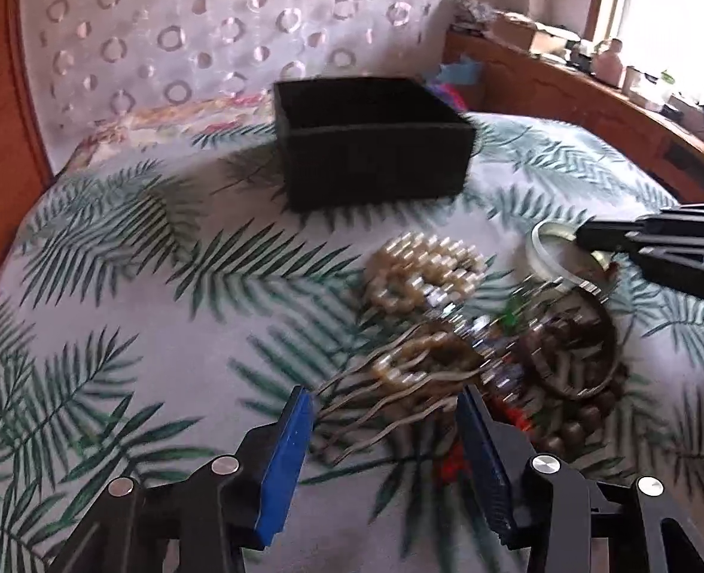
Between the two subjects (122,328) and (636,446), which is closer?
(636,446)

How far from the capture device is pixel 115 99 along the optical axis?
1.513 m

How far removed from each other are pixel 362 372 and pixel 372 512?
0.200 ft

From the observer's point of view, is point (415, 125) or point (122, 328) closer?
point (122, 328)

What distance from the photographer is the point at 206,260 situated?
0.668ft

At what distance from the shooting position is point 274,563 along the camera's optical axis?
3.94 inches

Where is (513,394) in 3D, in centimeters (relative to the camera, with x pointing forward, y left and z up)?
(12.9, -6.2, -4.2)

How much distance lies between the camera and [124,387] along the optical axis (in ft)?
0.474

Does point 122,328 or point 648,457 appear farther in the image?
point 122,328

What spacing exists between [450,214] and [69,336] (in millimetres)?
252

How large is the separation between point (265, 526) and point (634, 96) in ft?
5.412

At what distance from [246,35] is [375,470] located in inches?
82.53

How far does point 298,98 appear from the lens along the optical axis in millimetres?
283

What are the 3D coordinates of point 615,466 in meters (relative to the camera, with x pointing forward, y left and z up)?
(0.119, -0.117, -0.081)

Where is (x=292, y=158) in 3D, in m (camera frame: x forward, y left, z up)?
(0.204, 0.036, 0.074)

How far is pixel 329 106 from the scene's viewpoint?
29.5 cm

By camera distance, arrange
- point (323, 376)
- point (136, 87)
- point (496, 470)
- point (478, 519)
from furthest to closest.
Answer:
point (136, 87) → point (323, 376) → point (478, 519) → point (496, 470)

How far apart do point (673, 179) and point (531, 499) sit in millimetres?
1402

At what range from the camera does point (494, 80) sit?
5.251 ft

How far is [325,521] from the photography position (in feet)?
0.368

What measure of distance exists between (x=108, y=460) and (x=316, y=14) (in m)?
2.140

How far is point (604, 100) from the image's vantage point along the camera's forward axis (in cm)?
105.1

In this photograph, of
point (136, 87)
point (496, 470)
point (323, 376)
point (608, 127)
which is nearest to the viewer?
point (496, 470)
